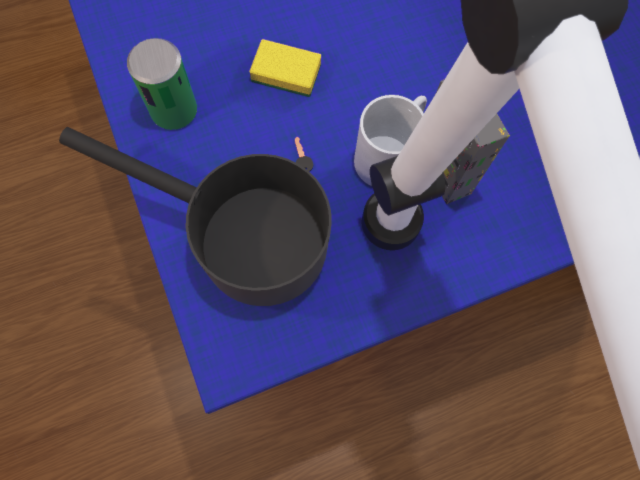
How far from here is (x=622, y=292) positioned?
0.992ft

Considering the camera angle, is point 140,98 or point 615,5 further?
point 140,98

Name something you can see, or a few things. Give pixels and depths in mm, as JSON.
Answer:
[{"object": "key", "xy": [302, 157], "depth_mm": 821}, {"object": "can", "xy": [162, 83], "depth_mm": 726}]

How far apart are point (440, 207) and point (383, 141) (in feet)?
0.401

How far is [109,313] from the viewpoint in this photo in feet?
4.650

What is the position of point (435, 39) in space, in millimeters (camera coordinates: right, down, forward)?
(173, -300, 891)

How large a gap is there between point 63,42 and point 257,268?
1237 mm

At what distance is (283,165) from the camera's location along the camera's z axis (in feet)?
2.405

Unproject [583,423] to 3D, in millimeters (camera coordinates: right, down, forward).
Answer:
(601, 418, 1357)

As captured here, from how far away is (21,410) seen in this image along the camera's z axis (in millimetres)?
1344

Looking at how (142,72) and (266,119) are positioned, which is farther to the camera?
(266,119)

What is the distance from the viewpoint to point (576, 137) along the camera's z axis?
0.305m

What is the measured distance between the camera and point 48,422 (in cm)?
133.7

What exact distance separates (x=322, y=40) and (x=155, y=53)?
0.875ft

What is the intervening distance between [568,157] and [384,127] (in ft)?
1.686

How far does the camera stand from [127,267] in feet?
4.770

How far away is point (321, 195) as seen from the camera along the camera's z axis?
0.718 meters
